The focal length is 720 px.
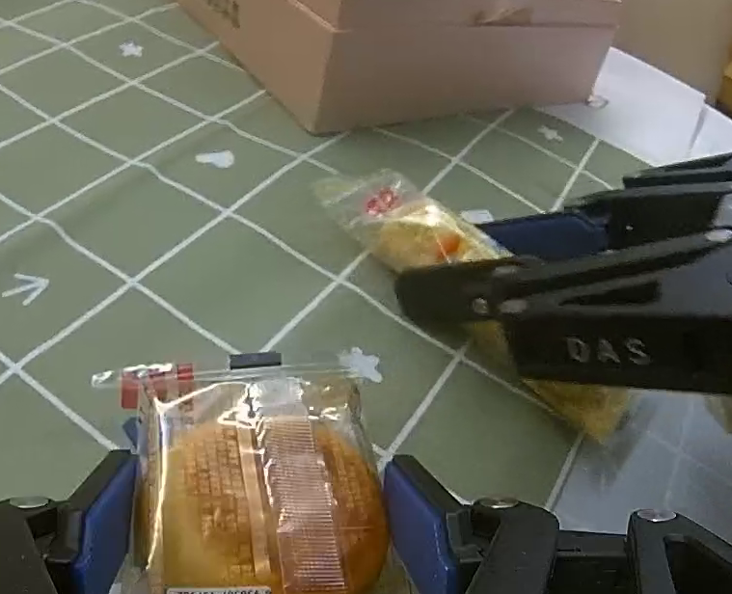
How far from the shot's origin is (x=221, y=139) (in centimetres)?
29.4

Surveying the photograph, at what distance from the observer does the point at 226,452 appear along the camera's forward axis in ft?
0.447

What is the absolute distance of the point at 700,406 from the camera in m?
0.249

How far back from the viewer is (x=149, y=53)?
1.110ft

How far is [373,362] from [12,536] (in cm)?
15.1

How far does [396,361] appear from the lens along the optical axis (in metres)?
0.228

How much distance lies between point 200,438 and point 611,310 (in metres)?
0.090

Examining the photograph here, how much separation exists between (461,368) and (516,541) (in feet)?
0.464

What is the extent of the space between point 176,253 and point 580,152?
0.722 ft

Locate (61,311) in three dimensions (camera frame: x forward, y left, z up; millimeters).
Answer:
(207, 92, -5)

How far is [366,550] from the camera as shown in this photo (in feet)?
0.419

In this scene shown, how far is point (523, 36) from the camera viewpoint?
1.122 feet

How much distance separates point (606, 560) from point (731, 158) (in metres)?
0.182

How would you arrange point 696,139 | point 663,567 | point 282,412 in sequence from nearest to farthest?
point 663,567 → point 282,412 → point 696,139

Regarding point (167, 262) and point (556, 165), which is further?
point (556, 165)

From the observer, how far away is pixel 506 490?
0.204 meters

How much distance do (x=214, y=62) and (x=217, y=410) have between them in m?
0.249

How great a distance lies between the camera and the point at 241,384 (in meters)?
0.149

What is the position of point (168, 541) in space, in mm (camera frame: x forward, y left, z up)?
(122, 35, -44)

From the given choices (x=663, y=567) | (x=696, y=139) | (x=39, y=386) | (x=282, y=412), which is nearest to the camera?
(x=663, y=567)

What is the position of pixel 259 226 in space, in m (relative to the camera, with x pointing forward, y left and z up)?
(0.257, 0.038, 0.025)

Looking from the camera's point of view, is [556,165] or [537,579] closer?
[537,579]

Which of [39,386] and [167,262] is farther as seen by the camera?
[167,262]
